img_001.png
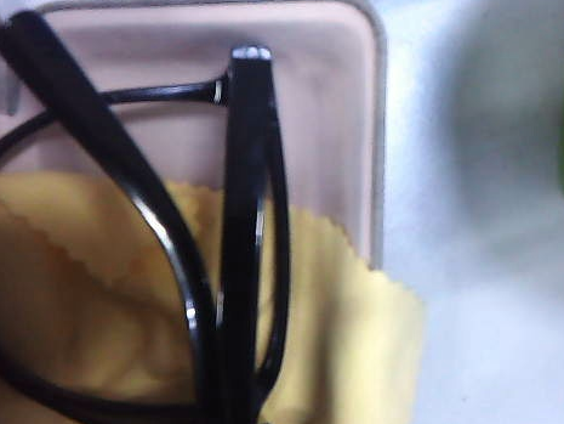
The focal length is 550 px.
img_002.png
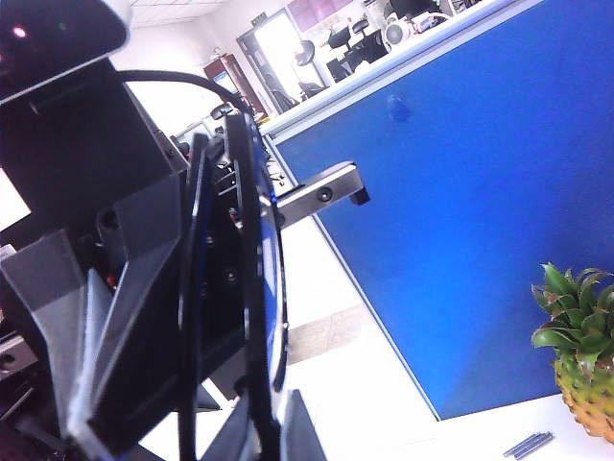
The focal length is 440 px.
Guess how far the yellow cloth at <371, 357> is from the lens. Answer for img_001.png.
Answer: Around 0.108 metres.
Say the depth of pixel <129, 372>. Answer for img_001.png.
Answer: 0.119 metres or so.
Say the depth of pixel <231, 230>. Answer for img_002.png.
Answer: Depth: 0.152 metres.
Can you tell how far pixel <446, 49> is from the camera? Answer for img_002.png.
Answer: I'd say 0.398 metres.
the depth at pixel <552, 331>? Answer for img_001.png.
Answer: About 0.119 metres.
